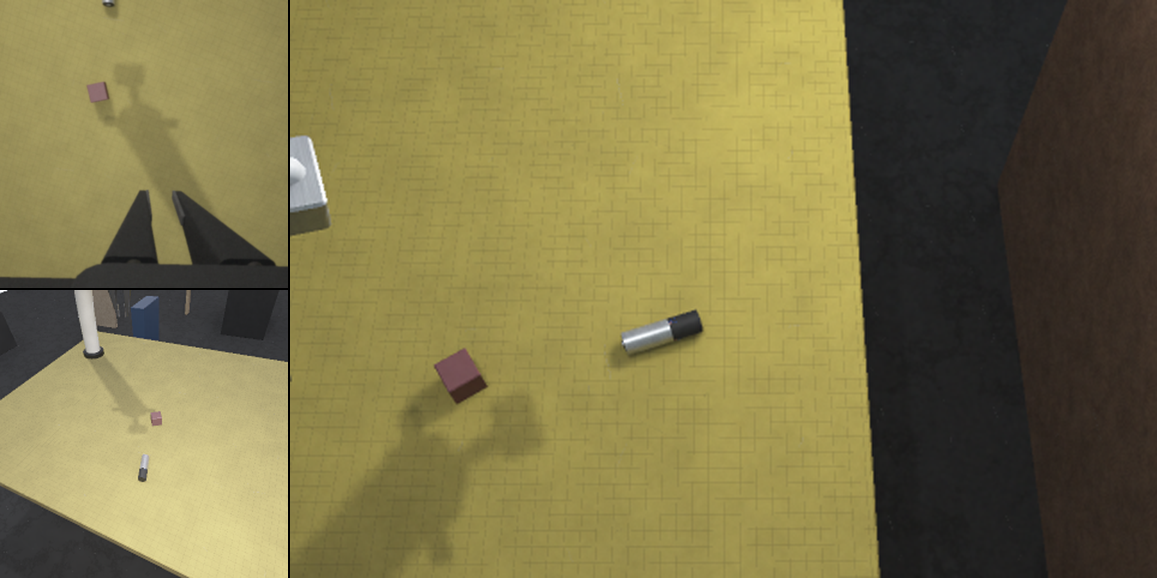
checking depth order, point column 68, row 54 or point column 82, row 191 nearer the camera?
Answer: point column 68, row 54
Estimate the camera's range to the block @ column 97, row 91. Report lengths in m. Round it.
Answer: 0.37
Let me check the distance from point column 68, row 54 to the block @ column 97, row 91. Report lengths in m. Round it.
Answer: 0.09
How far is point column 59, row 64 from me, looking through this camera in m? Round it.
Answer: 0.38
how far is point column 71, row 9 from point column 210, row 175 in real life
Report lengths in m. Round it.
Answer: 0.39
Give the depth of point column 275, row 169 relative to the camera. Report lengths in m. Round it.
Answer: 0.45
